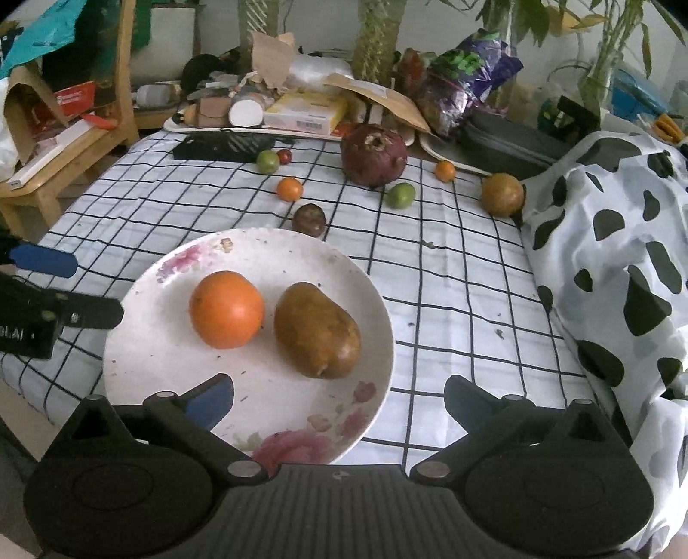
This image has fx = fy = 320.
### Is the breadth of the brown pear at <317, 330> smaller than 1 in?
No.

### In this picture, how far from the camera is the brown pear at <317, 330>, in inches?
Roughly 7.5 in.

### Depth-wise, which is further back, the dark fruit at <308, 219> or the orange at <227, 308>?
The dark fruit.

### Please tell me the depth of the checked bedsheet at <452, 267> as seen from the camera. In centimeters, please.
Roughly 29.4 cm.

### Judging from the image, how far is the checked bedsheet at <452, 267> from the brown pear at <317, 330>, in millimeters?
Roughly 165 mm.

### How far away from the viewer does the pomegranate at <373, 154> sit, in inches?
Roughly 12.6 in.

